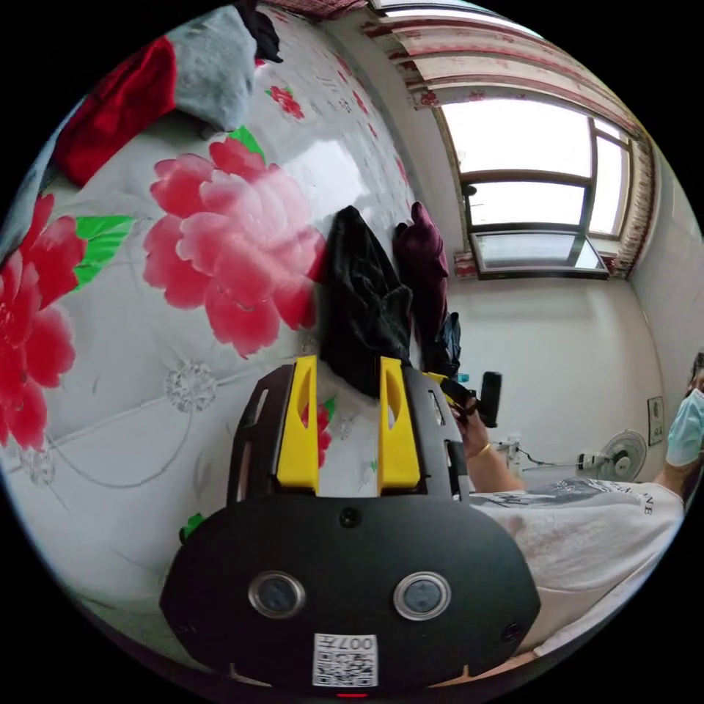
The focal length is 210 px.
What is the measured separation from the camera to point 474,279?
201.8 cm

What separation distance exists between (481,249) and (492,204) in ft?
1.85

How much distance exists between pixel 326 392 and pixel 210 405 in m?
0.14

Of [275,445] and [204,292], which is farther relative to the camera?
[204,292]

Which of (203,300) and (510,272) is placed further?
(510,272)

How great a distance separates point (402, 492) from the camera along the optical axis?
0.200 feet

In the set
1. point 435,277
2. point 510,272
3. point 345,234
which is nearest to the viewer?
point 345,234

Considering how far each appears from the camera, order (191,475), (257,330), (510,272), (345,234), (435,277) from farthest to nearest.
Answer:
(510,272) → (435,277) → (345,234) → (257,330) → (191,475)

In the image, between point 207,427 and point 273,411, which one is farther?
point 207,427

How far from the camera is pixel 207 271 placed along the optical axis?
0.382ft

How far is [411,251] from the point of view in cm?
54.0

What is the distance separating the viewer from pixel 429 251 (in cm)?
54.3

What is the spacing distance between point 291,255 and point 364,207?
1.007 ft

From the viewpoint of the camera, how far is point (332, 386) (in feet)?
0.81

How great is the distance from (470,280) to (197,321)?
256.3 cm

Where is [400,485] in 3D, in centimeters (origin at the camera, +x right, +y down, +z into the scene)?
(1.5, 4.3, 6.1)

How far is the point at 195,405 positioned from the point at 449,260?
2.43 meters

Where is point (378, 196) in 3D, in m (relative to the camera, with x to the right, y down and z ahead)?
(0.065, -0.462, 0.482)

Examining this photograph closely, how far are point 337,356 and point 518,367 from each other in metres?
2.01

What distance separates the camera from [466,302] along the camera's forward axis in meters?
2.00

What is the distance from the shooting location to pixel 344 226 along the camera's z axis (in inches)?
10.78

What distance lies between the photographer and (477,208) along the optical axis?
5.316 feet

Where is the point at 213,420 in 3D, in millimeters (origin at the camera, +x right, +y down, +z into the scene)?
(-98, 43, 119)
